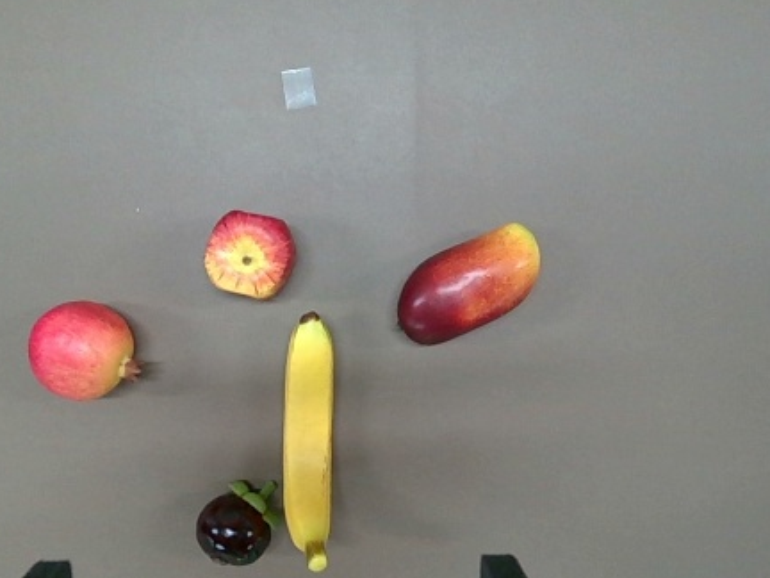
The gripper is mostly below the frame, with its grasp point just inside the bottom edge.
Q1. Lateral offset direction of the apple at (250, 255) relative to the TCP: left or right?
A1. left

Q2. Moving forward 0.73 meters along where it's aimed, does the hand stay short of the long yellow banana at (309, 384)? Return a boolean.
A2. false

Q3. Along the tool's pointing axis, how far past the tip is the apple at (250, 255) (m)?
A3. around 0.349 meters

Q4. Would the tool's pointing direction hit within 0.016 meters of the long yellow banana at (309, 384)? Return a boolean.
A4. false

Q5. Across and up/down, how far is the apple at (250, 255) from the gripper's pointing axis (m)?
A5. left: 0.045 meters; up: 0.073 meters

